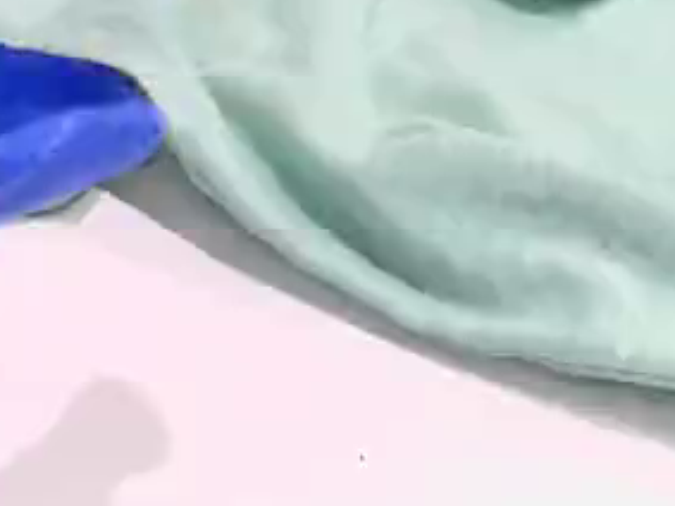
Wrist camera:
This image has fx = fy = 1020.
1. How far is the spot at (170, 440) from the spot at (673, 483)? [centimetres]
7 cm.
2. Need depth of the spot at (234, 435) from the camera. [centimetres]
15 cm.
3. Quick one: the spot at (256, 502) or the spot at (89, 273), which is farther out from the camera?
The spot at (89, 273).
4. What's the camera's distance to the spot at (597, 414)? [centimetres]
15 cm.
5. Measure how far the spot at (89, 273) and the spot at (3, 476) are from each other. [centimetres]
4 cm.
